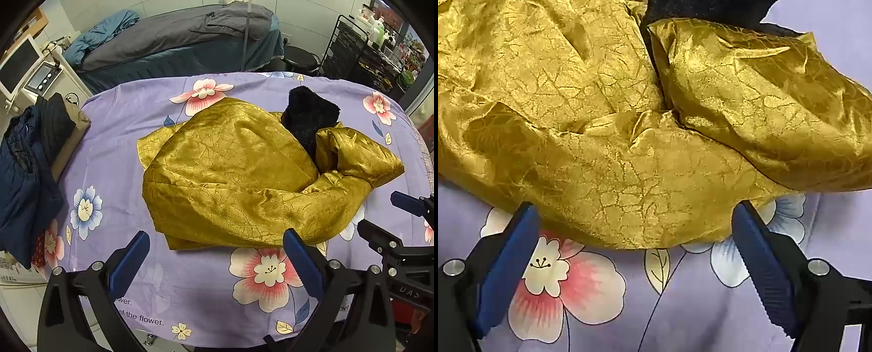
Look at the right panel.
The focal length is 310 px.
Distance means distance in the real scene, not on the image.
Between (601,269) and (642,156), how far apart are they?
143mm

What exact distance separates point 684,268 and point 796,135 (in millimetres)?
166

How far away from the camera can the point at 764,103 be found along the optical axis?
0.183 meters

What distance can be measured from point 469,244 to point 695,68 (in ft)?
0.941

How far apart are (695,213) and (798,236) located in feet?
0.471

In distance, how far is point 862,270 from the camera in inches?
10.72

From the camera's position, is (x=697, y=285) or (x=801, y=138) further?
(x=697, y=285)

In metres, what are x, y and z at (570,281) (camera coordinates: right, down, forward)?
(-0.081, 0.107, 0.286)

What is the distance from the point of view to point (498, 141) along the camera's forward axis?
191 millimetres

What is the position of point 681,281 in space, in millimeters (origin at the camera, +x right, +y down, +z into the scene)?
(26, 102, 285)

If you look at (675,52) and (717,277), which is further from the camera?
(717,277)

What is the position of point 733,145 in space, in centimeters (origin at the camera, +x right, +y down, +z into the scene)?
(5.1, -1.9, 19.7)

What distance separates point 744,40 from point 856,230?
23.6 cm

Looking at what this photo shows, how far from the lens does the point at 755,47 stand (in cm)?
19.1

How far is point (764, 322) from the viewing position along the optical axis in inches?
10.70

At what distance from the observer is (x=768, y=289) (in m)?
0.098

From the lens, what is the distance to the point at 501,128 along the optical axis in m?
0.188

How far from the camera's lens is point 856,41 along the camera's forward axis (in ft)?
1.031

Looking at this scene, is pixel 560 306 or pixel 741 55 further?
pixel 560 306

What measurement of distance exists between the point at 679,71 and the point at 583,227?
0.401 feet

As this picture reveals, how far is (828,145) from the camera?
6.94 inches
